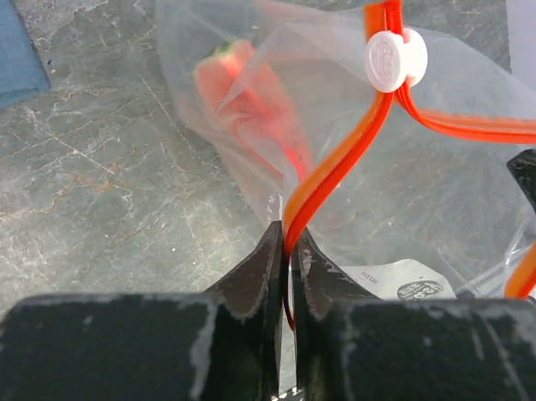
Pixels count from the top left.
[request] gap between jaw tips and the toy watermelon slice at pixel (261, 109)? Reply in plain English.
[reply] 278 mm, roughly.
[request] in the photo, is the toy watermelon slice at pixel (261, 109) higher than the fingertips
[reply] Yes.
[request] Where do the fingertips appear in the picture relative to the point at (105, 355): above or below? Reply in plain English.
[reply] In the picture, the fingertips are above the point at (105, 355).
